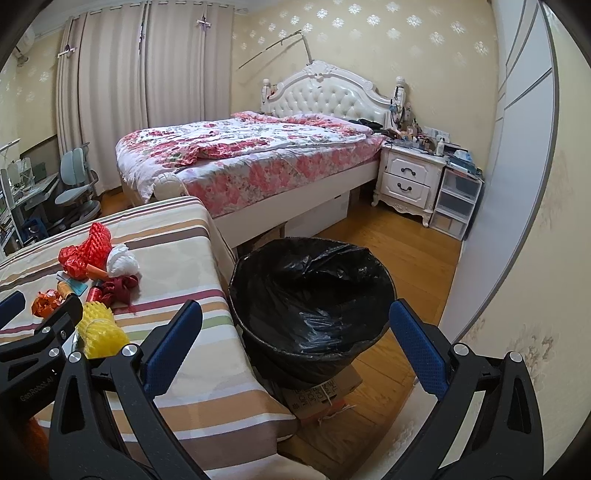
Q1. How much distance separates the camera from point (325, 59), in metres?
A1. 1.947 metres

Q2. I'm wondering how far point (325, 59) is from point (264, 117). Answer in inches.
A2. 39.0 inches

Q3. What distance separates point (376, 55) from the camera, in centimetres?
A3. 159.3 centimetres

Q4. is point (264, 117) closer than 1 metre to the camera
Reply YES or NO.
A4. NO

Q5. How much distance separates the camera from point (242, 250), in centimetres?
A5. 106.7 centimetres

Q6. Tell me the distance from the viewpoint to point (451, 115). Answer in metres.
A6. 1.435 metres

